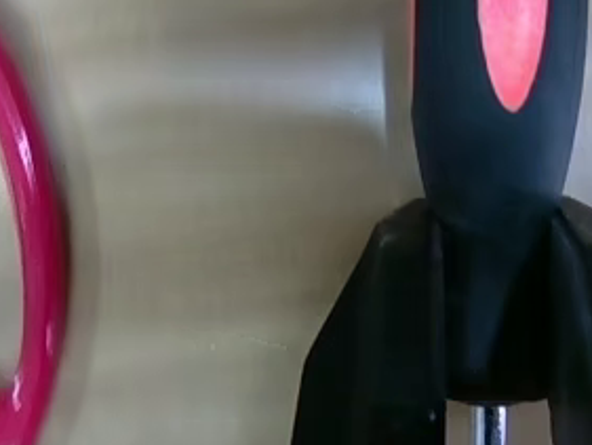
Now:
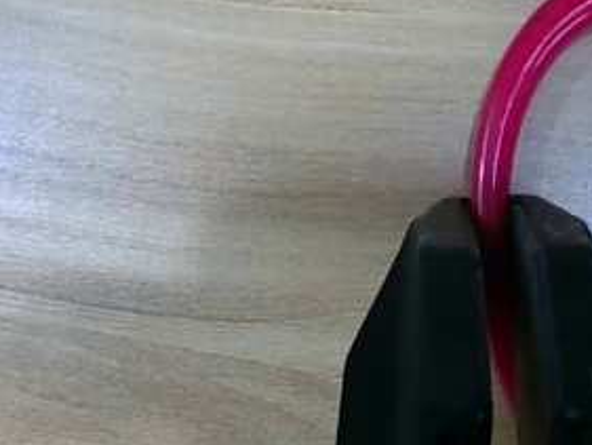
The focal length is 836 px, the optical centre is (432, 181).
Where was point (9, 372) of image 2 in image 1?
out of view
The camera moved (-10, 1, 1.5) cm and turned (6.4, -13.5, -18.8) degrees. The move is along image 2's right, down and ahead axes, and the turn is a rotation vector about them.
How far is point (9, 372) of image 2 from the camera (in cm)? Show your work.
Same point in image 1: out of view, so can't triangulate
Depth by eye ≈ 12.2 cm
